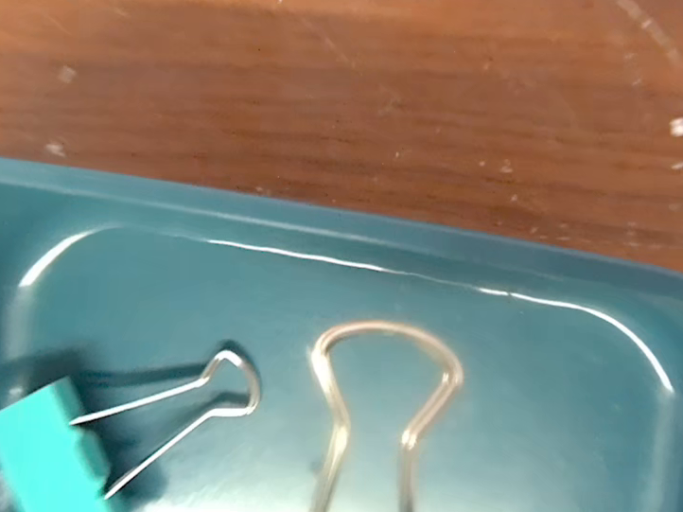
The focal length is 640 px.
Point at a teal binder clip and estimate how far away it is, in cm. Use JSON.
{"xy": [44, 454], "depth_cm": 20.3}
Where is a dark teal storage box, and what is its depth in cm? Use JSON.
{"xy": [638, 489], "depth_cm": 19.9}
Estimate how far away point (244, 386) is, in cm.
21.0
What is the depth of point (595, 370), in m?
0.20
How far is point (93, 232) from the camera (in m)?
0.21
